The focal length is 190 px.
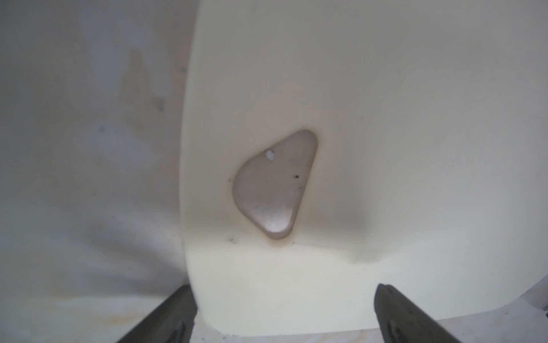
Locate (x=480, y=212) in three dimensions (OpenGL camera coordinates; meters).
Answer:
(0.108, -0.018, -0.101)

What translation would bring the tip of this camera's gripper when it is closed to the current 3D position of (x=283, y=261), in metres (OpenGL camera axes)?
(0.003, 0.014, 0.006)

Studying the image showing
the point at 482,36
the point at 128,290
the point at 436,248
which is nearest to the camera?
the point at 482,36

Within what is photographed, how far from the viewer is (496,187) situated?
0.09 m

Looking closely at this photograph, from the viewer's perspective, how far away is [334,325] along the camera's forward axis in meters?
0.13

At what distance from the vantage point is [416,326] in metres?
0.07

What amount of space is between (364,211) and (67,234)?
0.11 m

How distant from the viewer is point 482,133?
7.7 centimetres

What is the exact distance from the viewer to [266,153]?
0.217 feet

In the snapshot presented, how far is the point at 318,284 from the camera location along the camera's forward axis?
102mm

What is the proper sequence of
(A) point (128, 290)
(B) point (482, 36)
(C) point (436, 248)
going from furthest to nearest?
(C) point (436, 248) → (A) point (128, 290) → (B) point (482, 36)

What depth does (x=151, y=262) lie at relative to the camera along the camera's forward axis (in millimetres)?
78

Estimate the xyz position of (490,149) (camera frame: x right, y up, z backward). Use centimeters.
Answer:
(9.0, 1.1, -8.1)

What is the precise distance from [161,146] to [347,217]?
0.08m

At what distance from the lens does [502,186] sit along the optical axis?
0.309 ft

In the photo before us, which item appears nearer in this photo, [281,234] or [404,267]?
[281,234]

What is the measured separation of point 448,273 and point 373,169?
110mm

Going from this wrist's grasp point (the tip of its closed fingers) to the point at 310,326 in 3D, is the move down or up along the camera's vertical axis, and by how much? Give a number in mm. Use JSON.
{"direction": "down", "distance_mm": 39}

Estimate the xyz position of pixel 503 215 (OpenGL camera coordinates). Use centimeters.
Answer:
(12.6, -2.0, -10.7)

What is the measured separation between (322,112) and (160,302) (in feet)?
0.35

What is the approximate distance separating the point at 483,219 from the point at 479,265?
2.04 inches

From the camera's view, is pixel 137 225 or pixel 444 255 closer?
pixel 137 225

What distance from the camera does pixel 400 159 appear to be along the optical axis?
0.08 m

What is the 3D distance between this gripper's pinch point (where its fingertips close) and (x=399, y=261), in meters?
0.07

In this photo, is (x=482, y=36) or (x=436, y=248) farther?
(x=436, y=248)

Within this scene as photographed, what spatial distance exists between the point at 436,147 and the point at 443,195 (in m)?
0.03

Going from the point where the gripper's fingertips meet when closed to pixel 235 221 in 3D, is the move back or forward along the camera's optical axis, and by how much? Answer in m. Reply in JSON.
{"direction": "back", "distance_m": 0.020}
